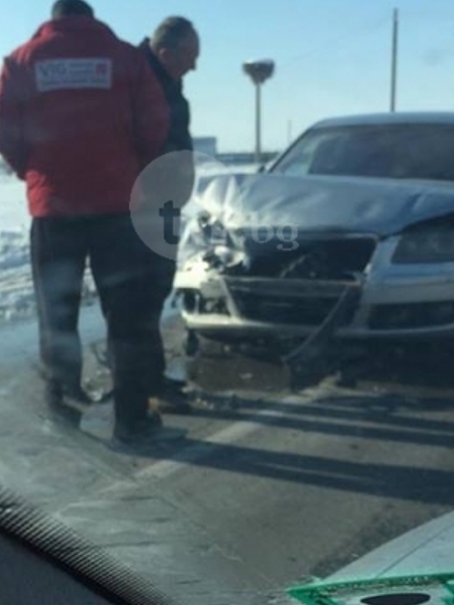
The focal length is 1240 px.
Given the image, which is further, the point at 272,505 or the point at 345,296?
the point at 345,296

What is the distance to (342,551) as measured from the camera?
4.11 meters

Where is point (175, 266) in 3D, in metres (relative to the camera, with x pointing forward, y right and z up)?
(7.01, -0.29, 0.21)

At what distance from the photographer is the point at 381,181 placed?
766cm

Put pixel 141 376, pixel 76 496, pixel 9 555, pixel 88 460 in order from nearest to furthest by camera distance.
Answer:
pixel 9 555 < pixel 76 496 < pixel 88 460 < pixel 141 376

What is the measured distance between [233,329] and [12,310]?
143 centimetres

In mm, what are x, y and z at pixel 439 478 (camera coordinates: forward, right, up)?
(5099, 872, -723)

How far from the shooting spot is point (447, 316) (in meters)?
7.01

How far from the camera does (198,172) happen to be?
6973mm

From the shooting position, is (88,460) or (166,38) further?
(166,38)

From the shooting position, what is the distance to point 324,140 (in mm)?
8701

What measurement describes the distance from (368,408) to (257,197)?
1608mm

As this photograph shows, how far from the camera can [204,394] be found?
6620mm

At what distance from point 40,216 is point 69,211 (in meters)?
0.15

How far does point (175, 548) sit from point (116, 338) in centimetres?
353

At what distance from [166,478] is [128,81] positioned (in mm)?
1747

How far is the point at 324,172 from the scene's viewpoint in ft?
27.2

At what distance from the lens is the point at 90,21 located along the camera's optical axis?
5.16 m

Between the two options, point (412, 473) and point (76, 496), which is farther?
point (412, 473)

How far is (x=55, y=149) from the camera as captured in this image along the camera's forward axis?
5.52 m

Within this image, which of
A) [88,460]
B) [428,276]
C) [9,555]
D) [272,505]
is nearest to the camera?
[9,555]

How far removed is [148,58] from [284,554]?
9.04 feet

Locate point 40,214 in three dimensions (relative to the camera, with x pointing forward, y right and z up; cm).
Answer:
(572, -86, 41)
